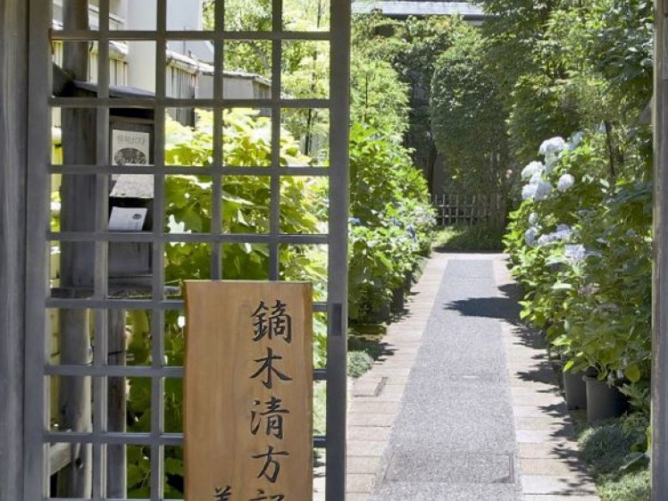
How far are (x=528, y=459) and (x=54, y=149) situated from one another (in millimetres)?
4007

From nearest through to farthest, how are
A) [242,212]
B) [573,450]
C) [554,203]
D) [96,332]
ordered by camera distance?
[96,332]
[242,212]
[573,450]
[554,203]

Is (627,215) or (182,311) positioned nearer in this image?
(182,311)

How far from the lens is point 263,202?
7431mm

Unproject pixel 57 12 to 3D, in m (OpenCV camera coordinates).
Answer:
(-1.70, -1.48, 8.33)

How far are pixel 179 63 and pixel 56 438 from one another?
4.67 m

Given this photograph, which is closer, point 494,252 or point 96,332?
point 96,332

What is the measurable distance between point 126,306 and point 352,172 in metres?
10.3

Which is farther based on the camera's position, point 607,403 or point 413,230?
point 413,230

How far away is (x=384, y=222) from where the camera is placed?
49.0 feet

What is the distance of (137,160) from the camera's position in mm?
5598

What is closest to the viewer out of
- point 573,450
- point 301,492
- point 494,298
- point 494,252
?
point 301,492

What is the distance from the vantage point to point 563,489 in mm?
7537

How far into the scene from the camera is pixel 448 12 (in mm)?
27087

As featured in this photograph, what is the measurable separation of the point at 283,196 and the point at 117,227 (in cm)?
268

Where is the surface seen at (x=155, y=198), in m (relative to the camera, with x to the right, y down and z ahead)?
(-0.69, -0.20, 5.17)

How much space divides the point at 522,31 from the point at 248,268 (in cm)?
1001

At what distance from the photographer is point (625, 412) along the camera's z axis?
9.28 meters

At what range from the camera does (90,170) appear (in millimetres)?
5202

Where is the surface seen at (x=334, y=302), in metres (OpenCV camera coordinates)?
(0.01, 0.20, 4.93)

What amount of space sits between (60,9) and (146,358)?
9.90 ft

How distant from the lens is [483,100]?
82.0ft

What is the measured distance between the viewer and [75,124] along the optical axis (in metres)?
5.42
